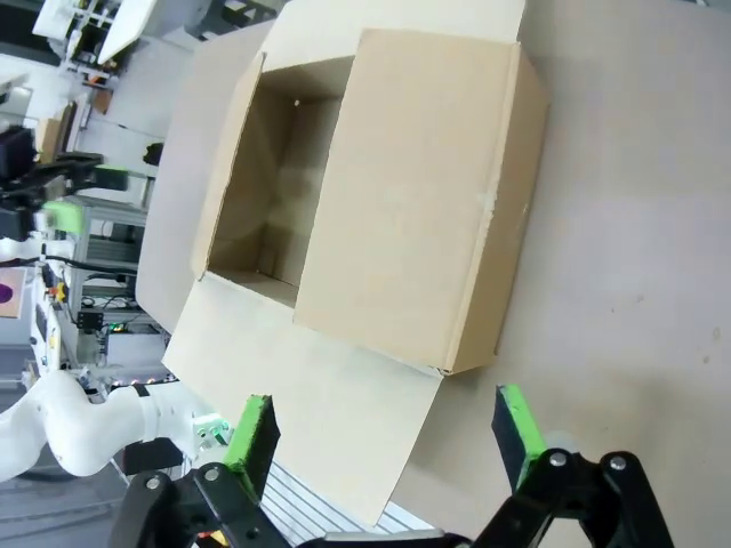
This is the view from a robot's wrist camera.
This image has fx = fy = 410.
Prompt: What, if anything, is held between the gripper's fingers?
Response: Nothing

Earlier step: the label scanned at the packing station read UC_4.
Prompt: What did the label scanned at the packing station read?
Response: UC_4

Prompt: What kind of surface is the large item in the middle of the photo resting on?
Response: A plain, light beige tabletop

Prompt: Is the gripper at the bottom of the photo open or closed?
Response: Open

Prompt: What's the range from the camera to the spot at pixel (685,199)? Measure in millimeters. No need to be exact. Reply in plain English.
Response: 263 millimetres, roughly.

